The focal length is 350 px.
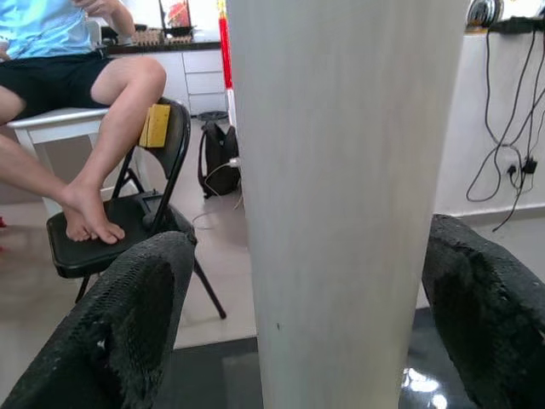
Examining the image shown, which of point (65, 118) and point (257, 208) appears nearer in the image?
point (257, 208)

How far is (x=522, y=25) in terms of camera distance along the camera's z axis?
1.035m

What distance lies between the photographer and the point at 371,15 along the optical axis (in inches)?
1.85

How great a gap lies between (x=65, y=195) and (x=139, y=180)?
29.2 centimetres

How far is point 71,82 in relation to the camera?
99.0 centimetres

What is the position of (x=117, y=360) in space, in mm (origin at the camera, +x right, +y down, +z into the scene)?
(-28, 29, 62)

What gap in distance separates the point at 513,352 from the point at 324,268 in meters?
0.037

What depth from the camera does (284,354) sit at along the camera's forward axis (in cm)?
7.8

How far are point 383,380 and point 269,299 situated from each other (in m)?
0.032

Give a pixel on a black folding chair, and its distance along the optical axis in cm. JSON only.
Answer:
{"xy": [92, 255], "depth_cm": 81.6}

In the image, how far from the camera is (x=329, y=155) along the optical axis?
0.055 meters

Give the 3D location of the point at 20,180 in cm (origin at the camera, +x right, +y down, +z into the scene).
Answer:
(-61.6, -5.5, 84.0)

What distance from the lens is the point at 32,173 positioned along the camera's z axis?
844mm

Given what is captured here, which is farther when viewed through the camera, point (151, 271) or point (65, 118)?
point (65, 118)

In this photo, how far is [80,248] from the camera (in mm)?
837

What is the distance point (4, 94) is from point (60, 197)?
326 mm

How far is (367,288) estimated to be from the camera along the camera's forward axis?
0.065 m
